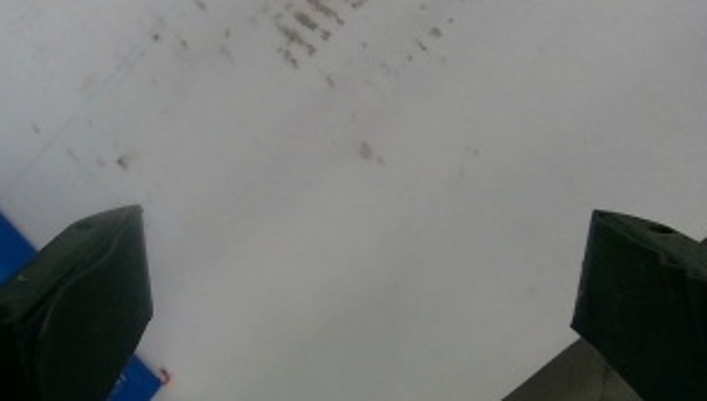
**From pixel <241, 76>, how far is pixel <566, 399>? In mm, please. No need to be exact. Just the number.**
346

**What's the straight distance from pixel <479, 317> over to pixel <267, 24>? In mm, please. No need to be exact. Just the number.**
207

**What's the depth to pixel <448, 173>? In mm, please. No need to be exact. Just the number.**
294

**In this picture, how far from the camera is pixel <267, 24>? In mm, please. No need to be exact. Just the number.**
283

**Pixel <340, 161> is how far from the camera? In mm, please. No need to be exact. Just the number.**
293

**camera to pixel <479, 317> distance pls
In mm, please. No need to be exact. Just the number.**
305

